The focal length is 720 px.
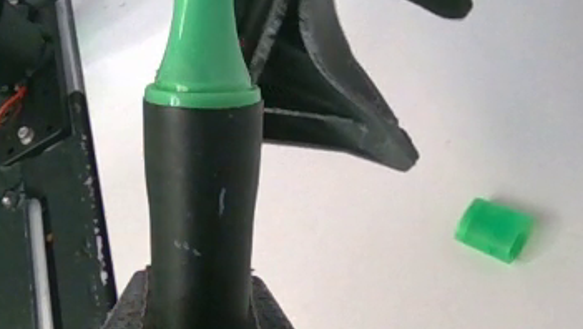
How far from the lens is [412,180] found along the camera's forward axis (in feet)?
1.374

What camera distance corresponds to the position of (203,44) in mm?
93

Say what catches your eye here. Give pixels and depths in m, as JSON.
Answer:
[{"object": "black-barrelled pen", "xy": [205, 190], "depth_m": 0.092}]

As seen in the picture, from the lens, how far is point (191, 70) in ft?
0.300

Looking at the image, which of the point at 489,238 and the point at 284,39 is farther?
the point at 489,238

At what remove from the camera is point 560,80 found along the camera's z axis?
1.355ft

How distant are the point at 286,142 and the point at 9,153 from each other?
33.8 cm

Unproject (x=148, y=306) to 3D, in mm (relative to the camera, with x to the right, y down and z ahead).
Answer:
(-24, 24, 116)

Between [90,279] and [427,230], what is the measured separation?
229 millimetres

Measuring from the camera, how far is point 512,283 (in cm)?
37.0

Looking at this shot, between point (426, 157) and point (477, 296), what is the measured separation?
0.290 feet

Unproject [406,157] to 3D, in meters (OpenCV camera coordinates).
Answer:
(0.047, -0.003, 0.308)

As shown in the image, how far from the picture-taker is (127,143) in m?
0.525

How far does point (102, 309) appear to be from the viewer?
0.462 m

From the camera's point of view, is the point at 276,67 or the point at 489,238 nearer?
the point at 276,67

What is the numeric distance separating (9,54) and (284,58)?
37.5cm

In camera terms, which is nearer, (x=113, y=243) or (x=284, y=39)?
(x=284, y=39)

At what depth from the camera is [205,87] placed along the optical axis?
0.298 ft
